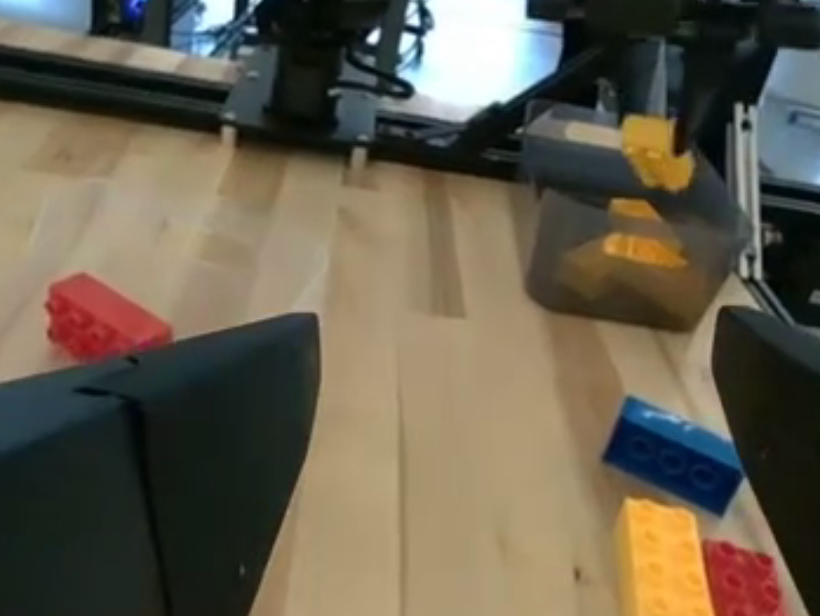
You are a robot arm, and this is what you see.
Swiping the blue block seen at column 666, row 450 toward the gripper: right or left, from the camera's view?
left
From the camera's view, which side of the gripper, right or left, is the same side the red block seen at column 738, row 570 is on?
right
